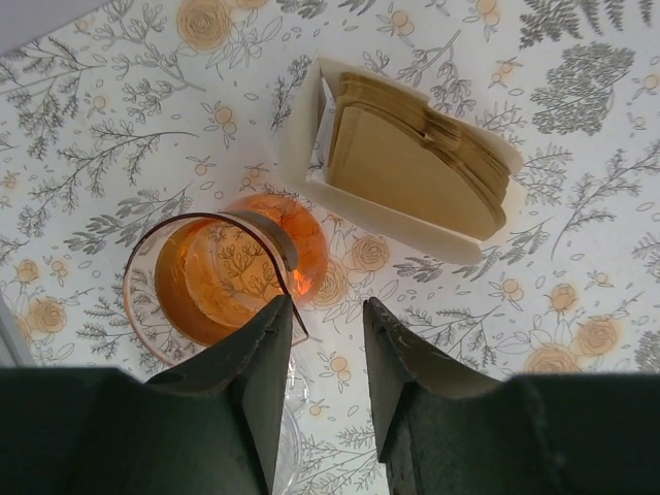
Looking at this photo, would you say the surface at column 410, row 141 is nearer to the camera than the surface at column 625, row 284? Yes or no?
yes

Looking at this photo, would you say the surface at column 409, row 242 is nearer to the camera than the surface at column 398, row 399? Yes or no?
no

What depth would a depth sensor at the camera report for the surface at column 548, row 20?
~266 mm

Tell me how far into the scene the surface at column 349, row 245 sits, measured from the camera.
~294 mm

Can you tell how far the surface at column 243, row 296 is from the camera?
~304 mm

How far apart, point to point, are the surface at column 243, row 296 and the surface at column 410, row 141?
~181 mm

